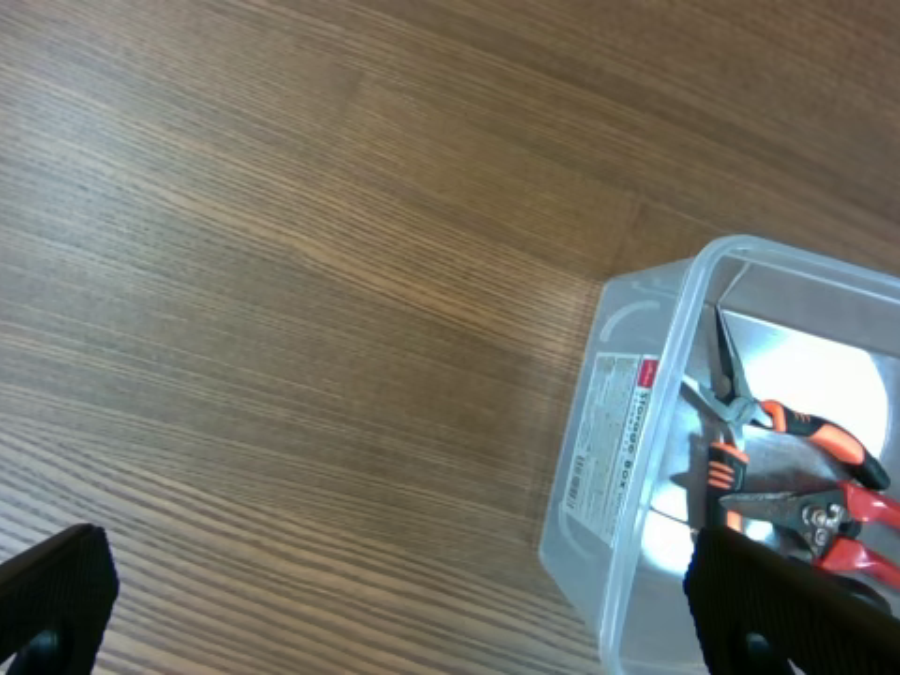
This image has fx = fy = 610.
Q: am i left of the white label
Write 1 for yes and 0 for no.
A: 1
Q: am i left of the container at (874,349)
Write 1 for yes and 0 for no.
A: 1
Q: How far must the end effector move forward until its tips are level with the container?
A: 9.8 inches
Q: how much further forward from the fingertips to the white label
A: 6.3 inches
